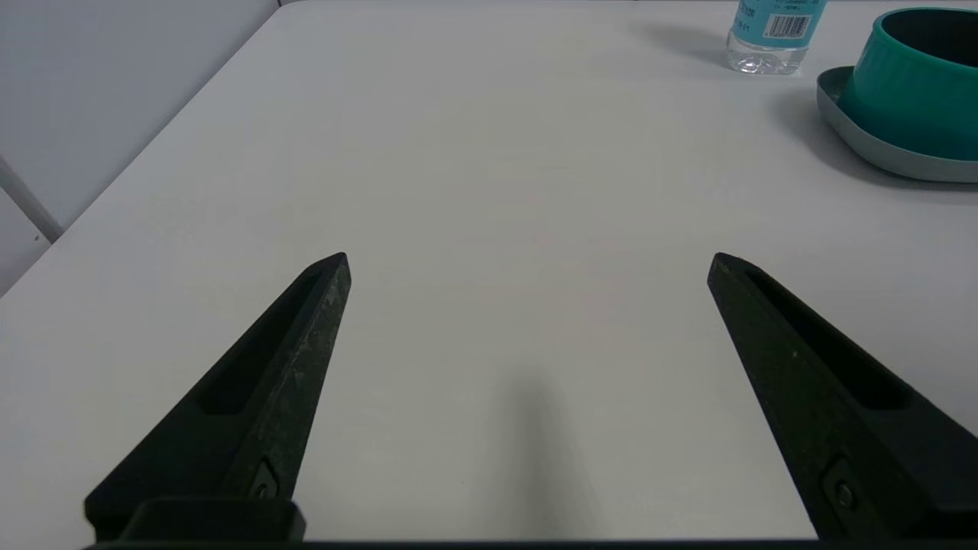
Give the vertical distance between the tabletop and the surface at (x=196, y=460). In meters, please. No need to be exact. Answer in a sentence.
Its height is 0.11 metres.
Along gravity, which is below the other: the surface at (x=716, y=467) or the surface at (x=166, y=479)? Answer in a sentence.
The surface at (x=716, y=467) is lower.
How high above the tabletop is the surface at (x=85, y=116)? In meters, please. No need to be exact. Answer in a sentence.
Its height is 0.04 metres.
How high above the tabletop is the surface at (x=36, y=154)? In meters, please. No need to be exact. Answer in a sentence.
It's 0.04 metres up.
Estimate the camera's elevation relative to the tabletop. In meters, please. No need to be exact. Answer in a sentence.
The camera is at 0.17 metres.
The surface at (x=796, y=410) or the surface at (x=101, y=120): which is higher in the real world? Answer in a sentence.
It's the surface at (x=796, y=410).
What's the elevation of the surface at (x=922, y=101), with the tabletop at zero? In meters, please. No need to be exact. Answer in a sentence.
It's 0.04 metres up.
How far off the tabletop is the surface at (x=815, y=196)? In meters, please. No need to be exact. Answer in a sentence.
Its height is 0.00 metres.
